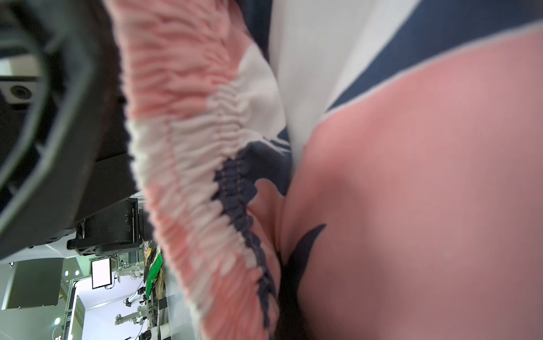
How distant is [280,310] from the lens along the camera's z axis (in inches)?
2.82

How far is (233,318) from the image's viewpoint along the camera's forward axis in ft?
0.192

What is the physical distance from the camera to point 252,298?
0.063 metres

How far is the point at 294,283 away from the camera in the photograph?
72mm

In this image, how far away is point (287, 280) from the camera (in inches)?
2.97

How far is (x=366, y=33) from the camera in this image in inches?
2.09

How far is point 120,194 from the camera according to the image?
4.05 inches

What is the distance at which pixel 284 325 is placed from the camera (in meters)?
0.068
